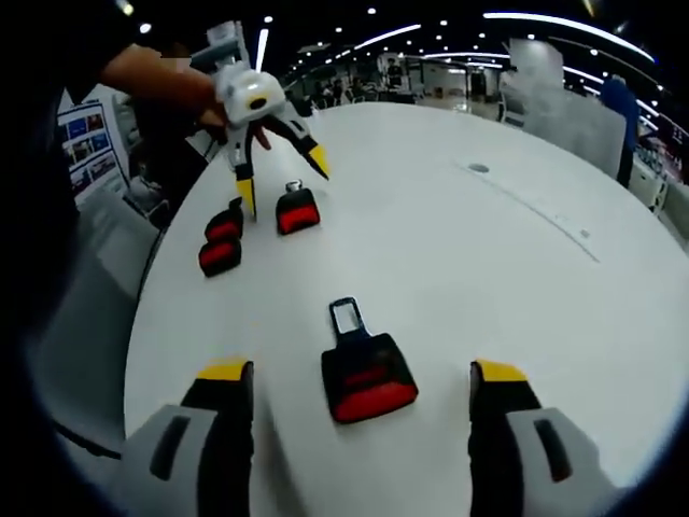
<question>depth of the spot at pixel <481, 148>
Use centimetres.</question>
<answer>41.9 centimetres</answer>
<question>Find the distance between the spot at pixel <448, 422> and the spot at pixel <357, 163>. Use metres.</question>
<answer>0.418 metres</answer>
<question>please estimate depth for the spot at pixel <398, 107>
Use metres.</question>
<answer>1.042 metres</answer>
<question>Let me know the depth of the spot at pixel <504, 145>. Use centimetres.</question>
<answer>44.0 centimetres</answer>
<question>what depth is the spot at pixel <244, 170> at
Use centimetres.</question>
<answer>25.6 centimetres</answer>
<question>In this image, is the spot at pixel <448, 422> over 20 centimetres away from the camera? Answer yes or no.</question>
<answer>No</answer>
